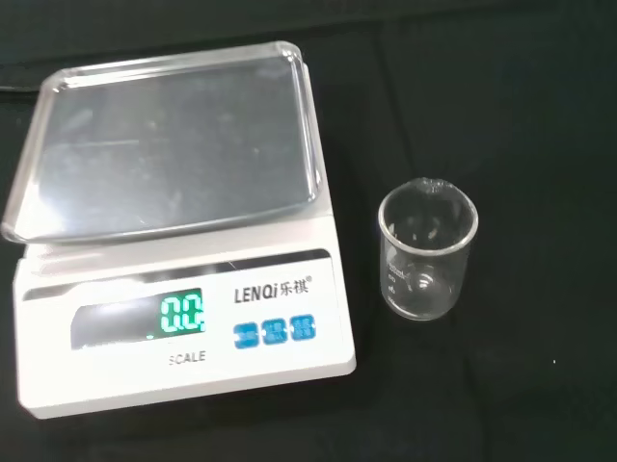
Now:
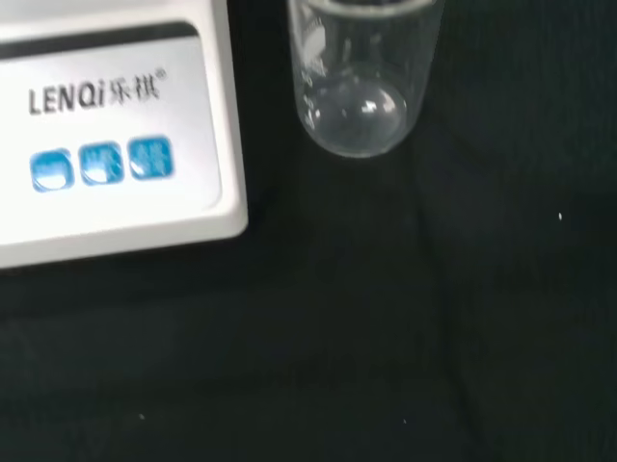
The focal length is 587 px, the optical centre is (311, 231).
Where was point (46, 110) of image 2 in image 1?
[244, 300]
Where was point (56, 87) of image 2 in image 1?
[250, 287]
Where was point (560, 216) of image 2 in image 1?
[554, 361]
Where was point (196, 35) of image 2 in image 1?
[329, 256]
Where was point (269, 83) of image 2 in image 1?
[361, 272]
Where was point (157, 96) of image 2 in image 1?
[307, 291]
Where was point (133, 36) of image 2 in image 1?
[293, 257]
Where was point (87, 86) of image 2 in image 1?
[267, 286]
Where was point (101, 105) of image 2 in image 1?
[275, 297]
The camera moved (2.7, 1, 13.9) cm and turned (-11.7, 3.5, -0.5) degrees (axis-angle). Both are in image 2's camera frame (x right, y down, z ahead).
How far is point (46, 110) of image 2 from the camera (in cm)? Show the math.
Match in image 1: (244, 300)
Lens distortion: small
Without the rotation = (244, 300) rotated by (11.7, -3.5, 0.5) degrees = (207, 179)
Parallax in x = 207 - 46 = 161 px
Pixels from centre = 207 - 311 = -104 px
Depth = (focal length × move right - pixels from centre × move ahead) / parallax = (587 × 2.7 - (-104) × 13.9) / 161 = (1584.9 - (-1445.6)) / 161 = 3030.5 / 161 = 18.8 cm
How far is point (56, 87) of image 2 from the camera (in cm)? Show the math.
Match in image 1: (250, 287)
Lens distortion: small
Without the rotation = (250, 287) rotated by (11.7, -3.5, 0.5) degrees = (213, 166)
Parallax in x = 213 - 56 = 157 px
Pixels from centre = 213 - 311 = -98 px
Depth = (focal length × move right - pixels from centre × move ahead) / parallax = (587 × 2.7 - (-98) × 13.9) / 157 = (1584.9 - (-1362.2)) / 157 = 2947.1 / 157 = 18.8 cm
